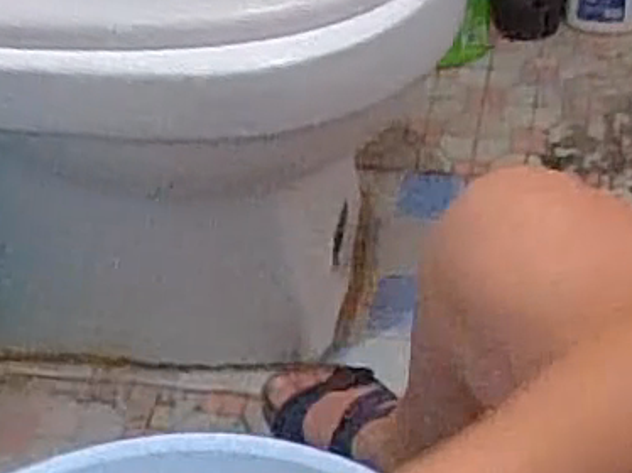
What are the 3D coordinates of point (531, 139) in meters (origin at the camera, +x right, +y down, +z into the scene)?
(0.253, -0.114, 1.169)

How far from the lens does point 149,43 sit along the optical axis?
0.665 m

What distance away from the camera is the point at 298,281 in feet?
3.624

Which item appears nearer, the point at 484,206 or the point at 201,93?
the point at 484,206

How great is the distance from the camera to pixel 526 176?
1.592ft

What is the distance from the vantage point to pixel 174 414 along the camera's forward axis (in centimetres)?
97.4

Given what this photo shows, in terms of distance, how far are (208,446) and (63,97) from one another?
253 millimetres

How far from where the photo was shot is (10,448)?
975 millimetres

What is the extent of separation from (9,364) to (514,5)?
2.315 ft

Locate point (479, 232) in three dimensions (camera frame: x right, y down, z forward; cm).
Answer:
(7.7, -0.2, 47.3)

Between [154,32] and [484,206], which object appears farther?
[154,32]

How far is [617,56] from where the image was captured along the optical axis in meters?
1.245

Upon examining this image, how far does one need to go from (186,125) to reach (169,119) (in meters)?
0.012

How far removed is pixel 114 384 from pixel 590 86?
0.649 metres

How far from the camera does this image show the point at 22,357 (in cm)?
103.5

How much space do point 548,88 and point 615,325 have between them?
85.2 cm

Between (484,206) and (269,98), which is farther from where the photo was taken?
(269,98)

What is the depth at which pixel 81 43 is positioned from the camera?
674 millimetres

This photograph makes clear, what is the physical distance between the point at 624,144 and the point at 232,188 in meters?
0.556

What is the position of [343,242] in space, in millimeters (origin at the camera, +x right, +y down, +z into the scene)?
(29, 5, 999)

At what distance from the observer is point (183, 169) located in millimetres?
745
